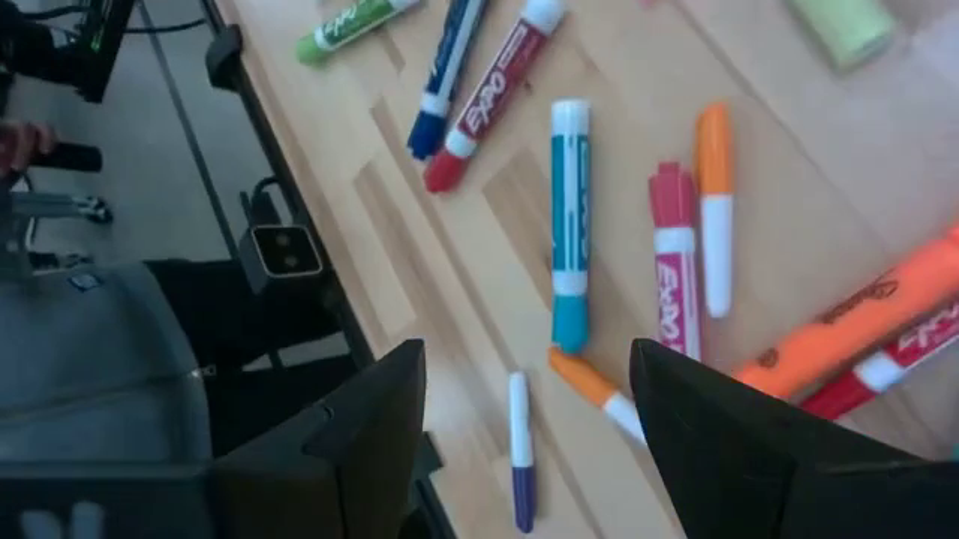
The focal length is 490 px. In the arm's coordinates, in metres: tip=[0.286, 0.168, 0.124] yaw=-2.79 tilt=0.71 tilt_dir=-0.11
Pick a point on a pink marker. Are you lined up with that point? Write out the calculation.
Pink marker: at (670, 184)
Where the gripper would land, going straight down: (682, 302)
Offset right in the image ≈ -0.005 m
Offset up in the image ≈ 0.050 m
Image right, in the arm's axes = (cos(yaw), sin(yaw)) = (cos(-2.79), sin(-2.79)) = (-0.939, -0.344)
Image up, in the arm's axes = (-sin(yaw), cos(yaw)) = (0.344, -0.939)
Move = offset right * image right + offset up * image up = -0.005 * (-0.939, -0.344) + 0.050 * (0.344, -0.939) = (0.022, -0.045) m
Goal = tip + move = (0.286, 0.168) + (0.022, -0.045) = (0.308, 0.123) m
Length of the move = sqrt(0.022^2 + (-0.045)^2) = 0.050 m
Lined up (within 0.02 m)? 0.050 >= 0.02, so no
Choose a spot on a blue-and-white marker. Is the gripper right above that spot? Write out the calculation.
Blue-and-white marker: at (571, 110)
Where the gripper would land, going straight down: (682, 302)
Offset right in the image ≈ -0.051 m
Offset up in the image ≈ 0.088 m
Image right, in the arm's axes = (cos(yaw), sin(yaw)) = (cos(-2.79), sin(-2.79)) = (-0.939, -0.344)
Image up, in the arm's axes = (-sin(yaw), cos(yaw)) = (0.344, -0.939)
Move = offset right * image right + offset up * image up = -0.051 * (-0.939, -0.344) + 0.088 * (0.344, -0.939) = (0.078, -0.065) m
Goal = tip + move = (0.286, 0.168) + (0.078, -0.065) = (0.364, 0.103) m
Length of the move = sqrt(0.078^2 + (-0.065)^2) = 0.102 m
Lined up (within 0.02 m)? 0.102 >= 0.02, so no
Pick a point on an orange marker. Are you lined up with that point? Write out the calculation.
Orange marker: at (917, 285)
Where the gripper would land, going straight down: (682, 302)
Offset right in the image ≈ 0.075 m
Offset up in the image ≈ 0.012 m
Image right, in the arm's axes = (cos(yaw), sin(yaw)) = (cos(-2.79), sin(-2.79)) = (-0.939, -0.344)
Image up, in the arm's axes = (-sin(yaw), cos(yaw)) = (0.344, -0.939)
Move = offset right * image right + offset up * image up = 0.075 * (-0.939, -0.344) + 0.012 * (0.344, -0.939) = (-0.066, -0.037) m
Goal = tip + move = (0.286, 0.168) + (-0.066, -0.037) = (0.220, 0.131) m
Length of the move = sqrt((-0.066)^2 + (-0.037)^2) = 0.076 m
Lined up (within 0.02 m)? 0.076 >= 0.02, so no
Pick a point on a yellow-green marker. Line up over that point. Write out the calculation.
Yellow-green marker: at (315, 45)
Where the gripper would land, going straight down: (682, 302)
Offset right in the image ≈ -0.251 m
Offset up in the image ≈ 0.163 m
Image right, in the arm's axes = (cos(yaw), sin(yaw)) = (cos(-2.79), sin(-2.79)) = (-0.939, -0.344)
Image up, in the arm's axes = (-sin(yaw), cos(yaw)) = (0.344, -0.939)
Move = offset right * image right + offset up * image up = -0.251 * (-0.939, -0.344) + 0.163 * (0.344, -0.939) = (0.292, -0.067) m
Goal = tip + move = (0.286, 0.168) + (0.292, -0.067) = (0.578, 0.101) m
Length of the move = sqrt(0.292^2 + (-0.067)^2) = 0.300 m
Lined up to begin with (within 0.02 m)? 0.300 >= 0.02, so no
